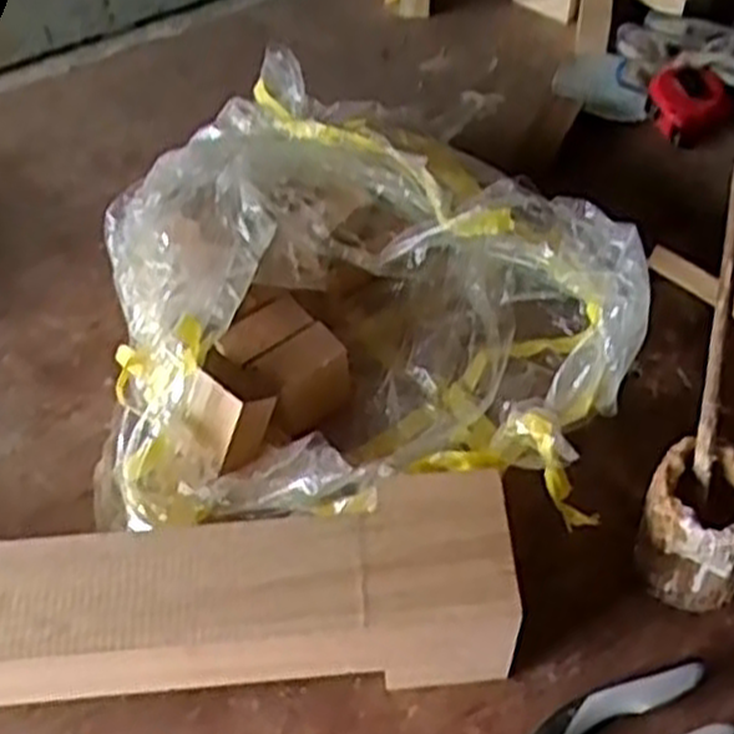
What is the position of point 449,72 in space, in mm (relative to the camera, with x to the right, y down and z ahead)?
(72, -256, 837)

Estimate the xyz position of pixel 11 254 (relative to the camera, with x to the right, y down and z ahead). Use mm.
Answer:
(-276, -87, 763)

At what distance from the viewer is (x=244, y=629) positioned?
18.88 inches

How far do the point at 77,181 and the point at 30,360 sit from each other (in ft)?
0.580

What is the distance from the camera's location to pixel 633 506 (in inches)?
23.92

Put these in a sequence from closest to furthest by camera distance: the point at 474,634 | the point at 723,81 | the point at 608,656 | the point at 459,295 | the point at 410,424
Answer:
the point at 474,634 < the point at 608,656 < the point at 410,424 < the point at 459,295 < the point at 723,81

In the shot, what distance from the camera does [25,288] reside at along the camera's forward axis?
29.27 inches

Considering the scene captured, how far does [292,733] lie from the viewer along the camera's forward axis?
0.543 meters

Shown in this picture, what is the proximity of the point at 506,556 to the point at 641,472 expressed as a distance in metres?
0.166

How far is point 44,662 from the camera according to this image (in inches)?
18.87

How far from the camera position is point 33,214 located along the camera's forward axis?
2.581 ft

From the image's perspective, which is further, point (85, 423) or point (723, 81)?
point (723, 81)

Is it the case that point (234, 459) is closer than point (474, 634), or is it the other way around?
point (474, 634)

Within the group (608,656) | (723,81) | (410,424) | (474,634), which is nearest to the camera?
(474,634)

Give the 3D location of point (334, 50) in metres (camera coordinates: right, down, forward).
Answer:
(-0.029, -0.285, 0.869)

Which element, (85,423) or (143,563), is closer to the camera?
(143,563)

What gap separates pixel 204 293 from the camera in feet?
2.004

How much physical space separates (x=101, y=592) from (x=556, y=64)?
0.594 meters

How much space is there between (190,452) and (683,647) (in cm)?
31.9

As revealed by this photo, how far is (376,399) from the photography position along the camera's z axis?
0.643m

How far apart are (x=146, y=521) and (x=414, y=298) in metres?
0.249

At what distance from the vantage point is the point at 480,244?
625 millimetres

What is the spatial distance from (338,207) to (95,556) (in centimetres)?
27.7
